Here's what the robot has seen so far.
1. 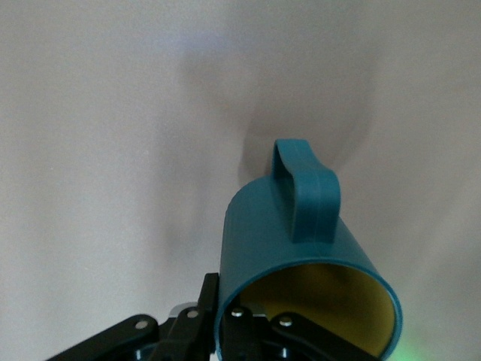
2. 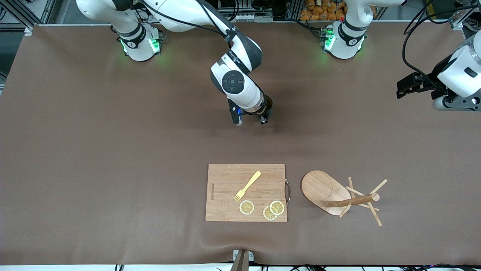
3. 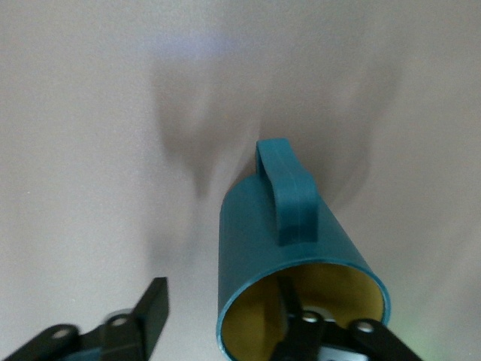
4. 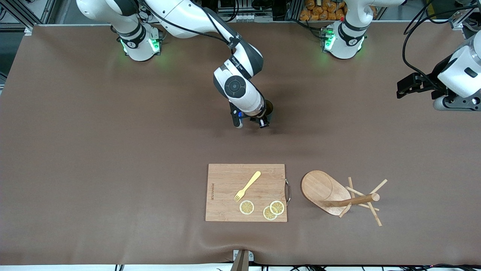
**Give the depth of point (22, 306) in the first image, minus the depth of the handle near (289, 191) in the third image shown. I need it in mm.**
155 millimetres.

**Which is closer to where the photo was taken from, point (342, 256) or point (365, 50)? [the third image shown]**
Point (342, 256).

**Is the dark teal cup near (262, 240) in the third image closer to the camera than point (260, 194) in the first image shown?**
Yep.

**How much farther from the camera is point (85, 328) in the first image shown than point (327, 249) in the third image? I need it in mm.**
172 millimetres.

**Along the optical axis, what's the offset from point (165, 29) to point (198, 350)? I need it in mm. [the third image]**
~112 millimetres.

